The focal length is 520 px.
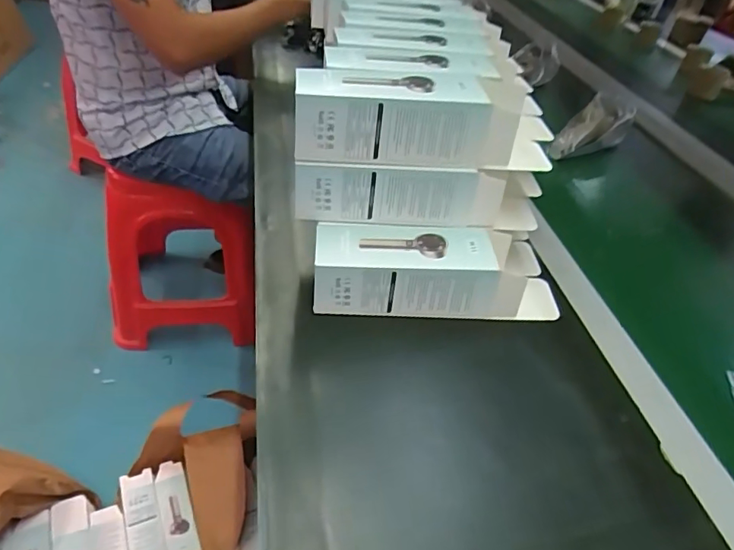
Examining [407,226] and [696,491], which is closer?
[696,491]

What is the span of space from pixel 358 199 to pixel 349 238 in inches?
1.40

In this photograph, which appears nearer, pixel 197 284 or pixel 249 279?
pixel 249 279

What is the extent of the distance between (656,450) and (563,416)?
6.9 centimetres

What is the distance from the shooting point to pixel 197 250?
1604 millimetres

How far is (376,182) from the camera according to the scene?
0.455m

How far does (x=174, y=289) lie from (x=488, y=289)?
1336mm

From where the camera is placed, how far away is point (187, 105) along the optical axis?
3.388 feet

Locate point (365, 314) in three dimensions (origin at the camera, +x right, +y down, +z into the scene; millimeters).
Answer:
(-1, 37, 473)

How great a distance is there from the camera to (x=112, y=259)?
1214 mm

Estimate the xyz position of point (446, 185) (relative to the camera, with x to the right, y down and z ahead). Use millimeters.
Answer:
(71, -80, 463)

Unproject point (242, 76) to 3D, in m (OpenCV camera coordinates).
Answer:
(-0.291, -0.466, 1.209)

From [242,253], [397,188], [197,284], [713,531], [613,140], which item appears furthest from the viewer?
[197,284]

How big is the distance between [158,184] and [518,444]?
91.3cm

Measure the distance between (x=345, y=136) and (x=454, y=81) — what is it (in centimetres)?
11.2

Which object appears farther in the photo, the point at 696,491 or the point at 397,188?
the point at 397,188

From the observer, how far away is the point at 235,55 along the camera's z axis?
94.5 cm

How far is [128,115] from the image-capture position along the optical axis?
0.969m

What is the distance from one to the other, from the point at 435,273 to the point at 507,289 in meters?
0.072

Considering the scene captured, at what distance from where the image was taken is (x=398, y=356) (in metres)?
0.440

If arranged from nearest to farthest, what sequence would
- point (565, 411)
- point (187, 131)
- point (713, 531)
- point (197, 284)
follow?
point (713, 531) → point (565, 411) → point (187, 131) → point (197, 284)

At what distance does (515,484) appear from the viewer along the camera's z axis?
36.4 cm

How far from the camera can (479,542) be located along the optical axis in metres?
0.331
